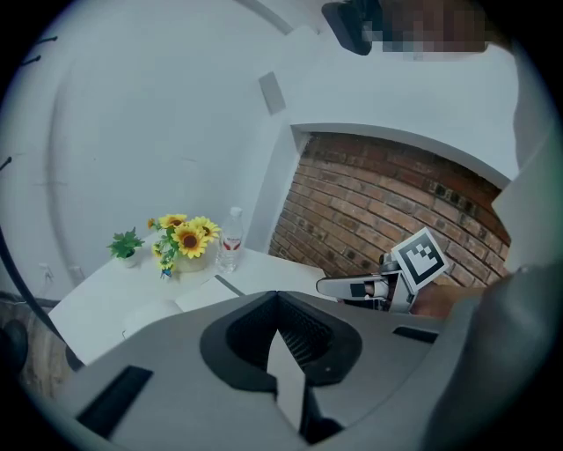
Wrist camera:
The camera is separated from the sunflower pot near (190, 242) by thirty-two centimetres.
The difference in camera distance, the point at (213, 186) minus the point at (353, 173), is twelve centimetres.
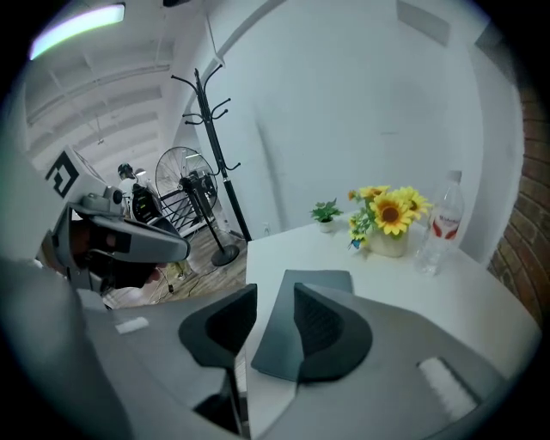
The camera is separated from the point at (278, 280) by thirty-one centimetres.
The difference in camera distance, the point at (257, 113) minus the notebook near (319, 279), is fifty-three centimetres.
